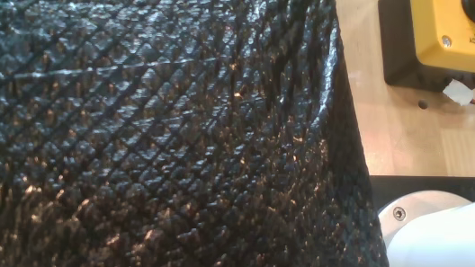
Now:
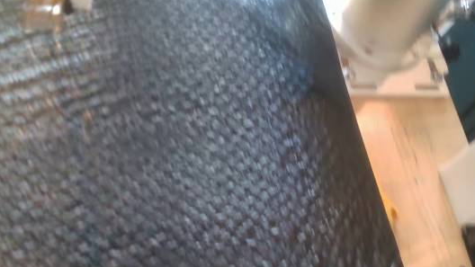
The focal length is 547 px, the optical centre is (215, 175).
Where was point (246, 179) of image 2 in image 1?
out of view
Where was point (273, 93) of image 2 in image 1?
out of view
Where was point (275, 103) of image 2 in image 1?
out of view
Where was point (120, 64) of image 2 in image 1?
out of view
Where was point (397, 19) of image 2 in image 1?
out of view
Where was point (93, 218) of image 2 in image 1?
out of view
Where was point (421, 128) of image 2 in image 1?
out of view
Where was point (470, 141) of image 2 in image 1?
out of view
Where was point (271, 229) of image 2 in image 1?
out of view
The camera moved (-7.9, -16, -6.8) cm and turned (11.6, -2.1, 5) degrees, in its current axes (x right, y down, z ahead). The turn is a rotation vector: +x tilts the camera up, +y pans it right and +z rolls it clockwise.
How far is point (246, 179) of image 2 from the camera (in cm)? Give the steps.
In image 1: out of view, so can't triangulate
Depth by eye ≈ 39.4 cm
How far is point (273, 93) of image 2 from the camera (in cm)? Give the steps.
In image 1: out of view, so can't triangulate
Depth by eye ≈ 43.4 cm
